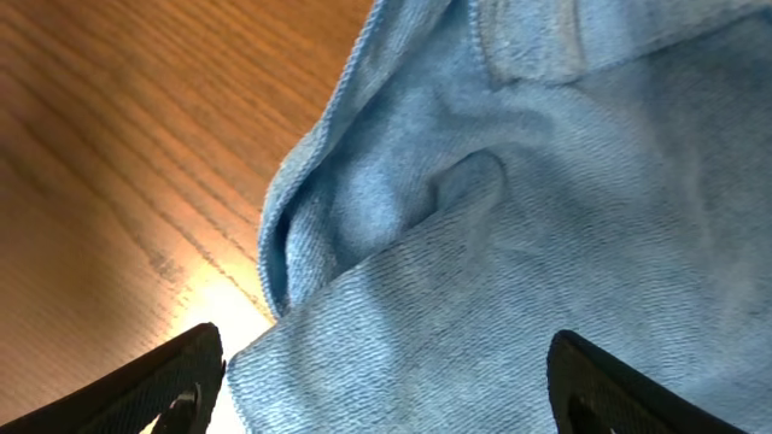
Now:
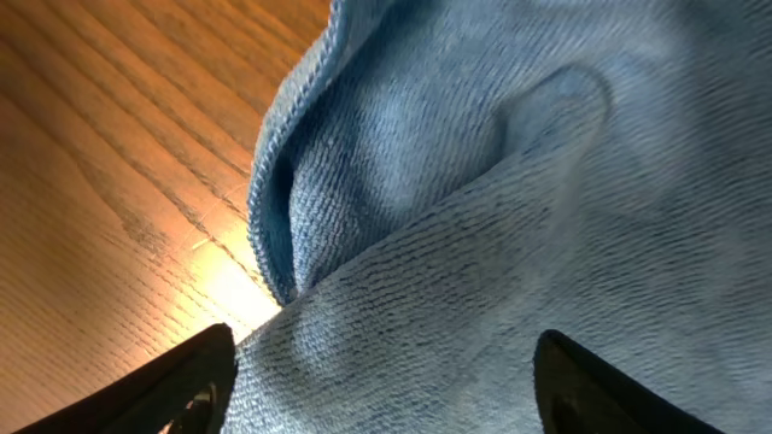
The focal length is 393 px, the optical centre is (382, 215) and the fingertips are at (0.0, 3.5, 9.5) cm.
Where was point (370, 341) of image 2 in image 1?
[344, 336]
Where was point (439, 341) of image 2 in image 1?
[391, 336]
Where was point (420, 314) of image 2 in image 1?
[378, 317]
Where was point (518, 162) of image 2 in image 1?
[441, 215]
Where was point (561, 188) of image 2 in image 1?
[472, 232]
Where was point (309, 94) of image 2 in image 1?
[306, 172]
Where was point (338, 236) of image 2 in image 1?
[321, 267]
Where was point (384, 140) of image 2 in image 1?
[353, 199]
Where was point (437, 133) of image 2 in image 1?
[390, 195]
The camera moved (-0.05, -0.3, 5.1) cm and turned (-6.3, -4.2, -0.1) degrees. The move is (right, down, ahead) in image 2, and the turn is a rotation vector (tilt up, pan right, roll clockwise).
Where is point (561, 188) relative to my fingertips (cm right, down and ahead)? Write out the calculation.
In image 1: (472, 232)
Lens distortion: small
With the camera's turn undone = (472, 232) rotated by (6.3, 4.2, 0.1) degrees = (503, 189)
Disparity in x = 503 - 561 = -58 px
Pixels from centre = 503 - 382 = 121 px
Depth = (focal length * move right - pixels from centre * move ahead) / disparity = (393 * (-0.05) - 121 * 5.1) / (-58) = (-19.65 - 617.1) / (-58) = -636.75 / (-58) = 11.0 cm
Right of the camera = (x - centre x) * depth / focal length = (561 - 382) * 11.0 / 393 = 5.0 cm
Down from the camera = (y - centre y) * depth / focal length = (188 - 215) * 11.0 / 393 = -0.8 cm
Offset = (right, down, depth) - fingertips = (5.0, -0.8, 11.0) - (0.0, 3.5, 9.5) = (5.0, -4.3, 1.5) cm
Between the fingers? no
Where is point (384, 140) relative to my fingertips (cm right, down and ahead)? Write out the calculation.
In image 1: (353, 199)
Lens distortion: small
With the camera's turn undone = (353, 199) rotated by (6.3, 4.2, 0.1) degrees = (382, 155)
Disparity in y = 155 - 140 = 15 px
Pixels from centre = 155 - 215 = -60 px
Depth = (focal length * move down - pixels from centre * move ahead) / disparity = (393 * (-0.3) - (-60) * 5.1) / 15 = (-117.9 - (-306)) / 15 = 188.1 / 15 = 12.5 cm
Right of the camera = (x - centre x) * depth / focal length = (384 - 382) * 12.5 / 393 = 0.1 cm
Down from the camera = (y - centre y) * depth / focal length = (140 - 215) * 12.5 / 393 = -2.4 cm
Offset = (right, down, depth) - fingertips = (0.1, -2.4, 12.5) - (0.0, 3.5, 9.5) = (0.1, -5.9, 3.0) cm
Between the fingers? no
